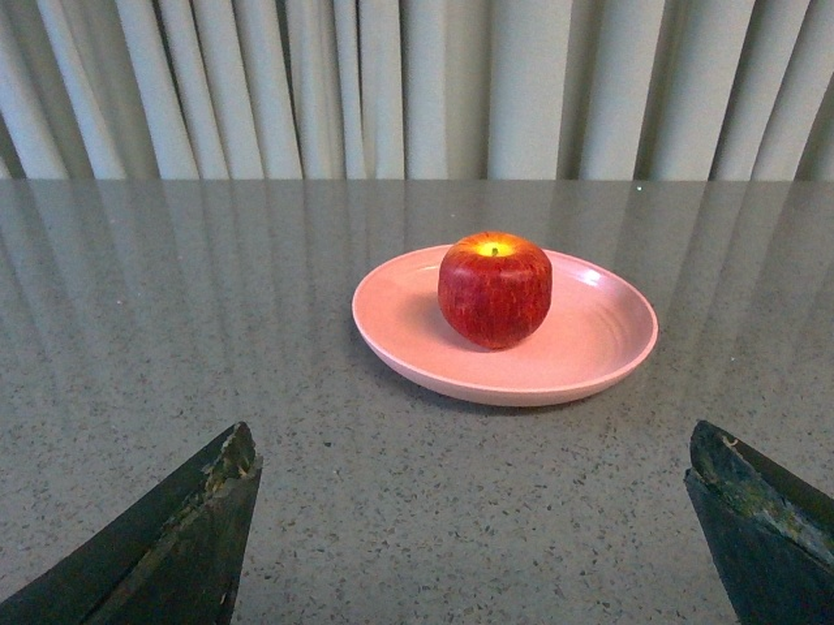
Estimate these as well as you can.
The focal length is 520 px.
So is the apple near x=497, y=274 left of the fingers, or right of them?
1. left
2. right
2
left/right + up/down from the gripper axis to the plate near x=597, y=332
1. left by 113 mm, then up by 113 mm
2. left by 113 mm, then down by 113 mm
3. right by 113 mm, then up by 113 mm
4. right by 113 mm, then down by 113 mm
4
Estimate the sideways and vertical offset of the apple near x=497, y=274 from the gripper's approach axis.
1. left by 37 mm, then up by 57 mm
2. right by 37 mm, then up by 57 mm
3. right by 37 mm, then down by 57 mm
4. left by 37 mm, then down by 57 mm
3
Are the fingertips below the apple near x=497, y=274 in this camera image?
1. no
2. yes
2
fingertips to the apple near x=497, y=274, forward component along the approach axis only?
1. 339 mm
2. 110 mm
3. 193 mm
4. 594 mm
3
